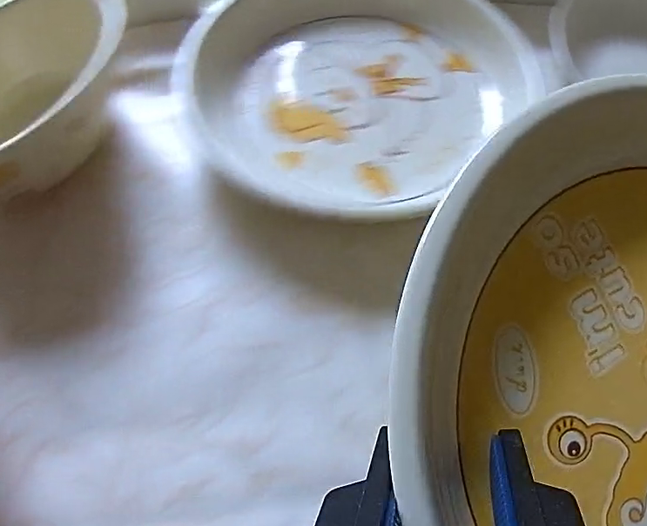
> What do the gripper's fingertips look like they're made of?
They look like they're made of black and blue plastic or rubber.
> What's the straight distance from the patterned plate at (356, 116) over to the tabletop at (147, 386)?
around 15.1 cm
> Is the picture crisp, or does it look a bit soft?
It looks rather soft and slightly blurry, with little fine detail.
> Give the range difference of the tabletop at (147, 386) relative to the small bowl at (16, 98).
around -5.6 cm
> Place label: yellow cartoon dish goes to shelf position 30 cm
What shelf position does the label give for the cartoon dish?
30 cm
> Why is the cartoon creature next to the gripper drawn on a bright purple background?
The background is yellow-orange, not purple.
